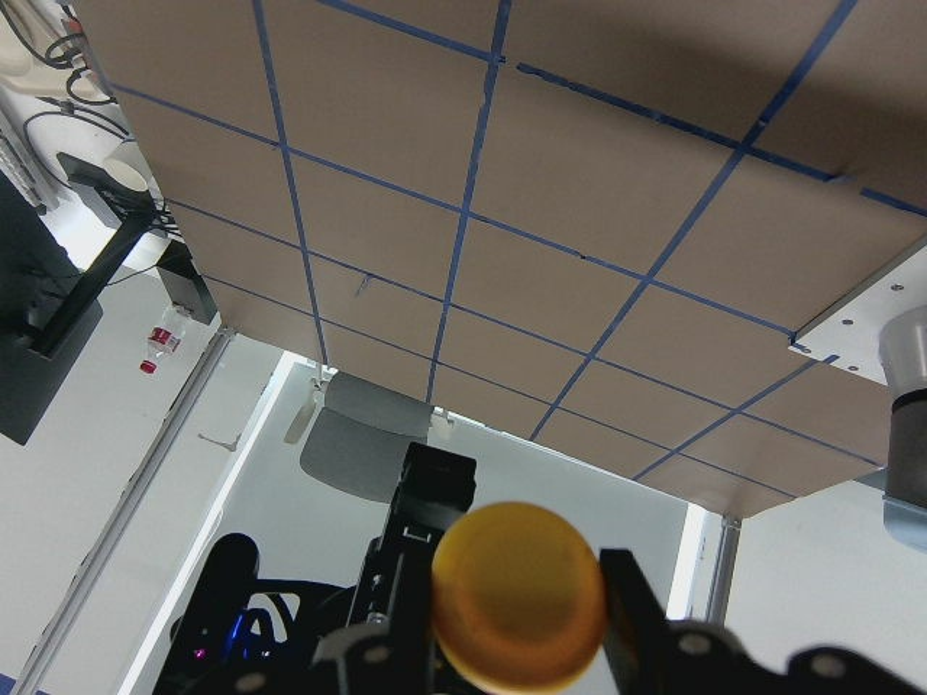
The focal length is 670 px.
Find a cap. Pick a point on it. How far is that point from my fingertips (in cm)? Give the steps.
Where the fingertips would meet: pixel (516, 589), depth ≈ 16.0 cm
Cap: pixel (516, 594), depth ≈ 13.6 cm
Forward = object depth - fingertip depth = 13.6 - 16.0 = -2.4 cm
Right of the fingertips ≈ -0.2 cm
Down from the fingertips ≈ -0.8 cm
Distance = √(forward² + right² + down²) = √((-2.4)² + (-0.2)² + (-0.8)²) = 2.5 cm
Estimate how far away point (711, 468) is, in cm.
127.7
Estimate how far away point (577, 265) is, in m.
0.85
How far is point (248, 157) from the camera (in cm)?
88.5
